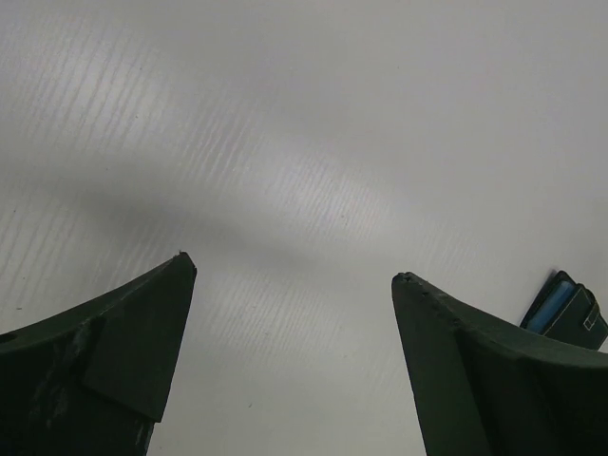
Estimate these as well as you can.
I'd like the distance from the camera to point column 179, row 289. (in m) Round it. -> 0.14
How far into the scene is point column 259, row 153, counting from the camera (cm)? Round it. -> 22
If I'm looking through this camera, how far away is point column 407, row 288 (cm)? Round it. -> 13
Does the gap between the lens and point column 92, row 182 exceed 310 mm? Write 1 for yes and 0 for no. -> 0
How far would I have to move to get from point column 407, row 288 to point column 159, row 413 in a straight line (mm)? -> 90
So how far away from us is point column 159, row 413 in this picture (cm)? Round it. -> 12
